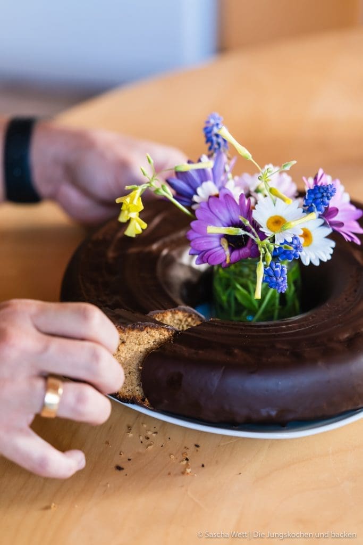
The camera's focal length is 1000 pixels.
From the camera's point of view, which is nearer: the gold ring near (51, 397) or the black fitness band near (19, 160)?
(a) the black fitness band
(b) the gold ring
b

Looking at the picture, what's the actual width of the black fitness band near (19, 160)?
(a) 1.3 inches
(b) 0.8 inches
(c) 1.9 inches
b

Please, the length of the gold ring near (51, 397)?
0.8 inches

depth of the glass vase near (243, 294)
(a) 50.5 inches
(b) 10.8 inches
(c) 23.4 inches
c

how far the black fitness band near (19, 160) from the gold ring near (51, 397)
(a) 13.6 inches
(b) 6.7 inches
a

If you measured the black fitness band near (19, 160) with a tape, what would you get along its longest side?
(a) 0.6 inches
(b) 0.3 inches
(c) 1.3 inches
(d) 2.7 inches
d

